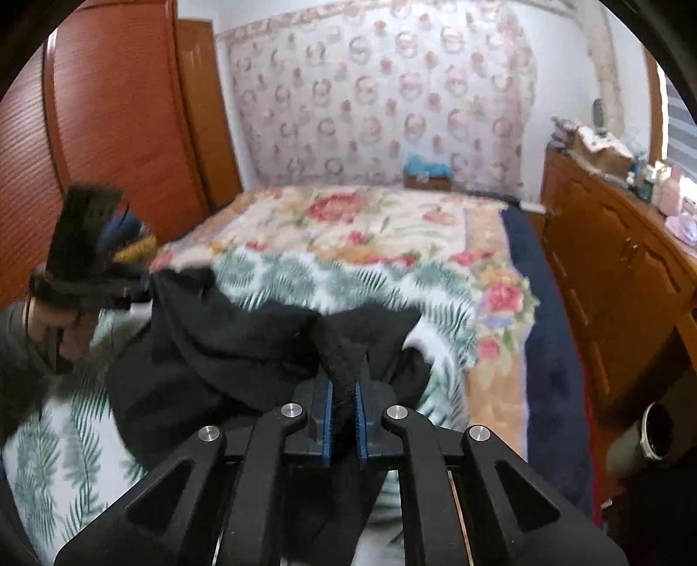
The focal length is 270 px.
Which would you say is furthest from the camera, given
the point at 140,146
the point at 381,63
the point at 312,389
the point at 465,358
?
the point at 381,63

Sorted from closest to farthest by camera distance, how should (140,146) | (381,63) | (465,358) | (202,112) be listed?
(465,358), (140,146), (381,63), (202,112)

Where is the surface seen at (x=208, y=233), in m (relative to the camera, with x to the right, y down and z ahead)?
(-0.567, -0.237, 1.037)

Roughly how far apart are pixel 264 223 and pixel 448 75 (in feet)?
4.95

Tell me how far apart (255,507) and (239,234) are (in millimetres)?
1112

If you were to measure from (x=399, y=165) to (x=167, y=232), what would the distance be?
1.57 m

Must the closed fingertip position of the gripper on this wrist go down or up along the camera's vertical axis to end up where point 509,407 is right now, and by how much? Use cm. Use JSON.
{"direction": "down", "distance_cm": 17.5}

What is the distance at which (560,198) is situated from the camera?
3.901ft

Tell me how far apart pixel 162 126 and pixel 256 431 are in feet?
4.62

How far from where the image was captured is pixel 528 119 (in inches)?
46.95

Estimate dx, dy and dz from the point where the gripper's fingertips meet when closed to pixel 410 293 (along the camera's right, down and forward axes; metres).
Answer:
(0.137, -0.026, 0.395)

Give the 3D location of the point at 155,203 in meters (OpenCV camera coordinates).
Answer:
(-0.851, -0.392, 0.978)

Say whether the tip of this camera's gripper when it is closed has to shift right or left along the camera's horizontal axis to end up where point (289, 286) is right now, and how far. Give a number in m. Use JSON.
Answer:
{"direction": "left", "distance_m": 0.134}

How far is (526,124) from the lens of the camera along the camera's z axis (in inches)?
48.13

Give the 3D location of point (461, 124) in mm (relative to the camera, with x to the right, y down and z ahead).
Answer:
(801, -1091, 1414)

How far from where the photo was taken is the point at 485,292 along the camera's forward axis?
0.62 meters

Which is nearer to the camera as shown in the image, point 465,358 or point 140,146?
point 465,358

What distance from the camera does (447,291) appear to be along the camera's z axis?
1.758 feet

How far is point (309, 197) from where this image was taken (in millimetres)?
1280

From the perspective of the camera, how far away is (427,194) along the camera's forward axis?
1170mm

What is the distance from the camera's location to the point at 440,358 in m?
0.19

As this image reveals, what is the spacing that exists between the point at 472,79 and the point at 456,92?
0.503 ft

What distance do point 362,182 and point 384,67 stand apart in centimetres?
91.3

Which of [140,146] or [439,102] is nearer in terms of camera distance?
[140,146]

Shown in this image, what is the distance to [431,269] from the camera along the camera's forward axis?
1.885 feet

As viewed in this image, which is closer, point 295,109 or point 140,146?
point 140,146

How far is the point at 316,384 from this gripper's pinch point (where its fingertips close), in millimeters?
42
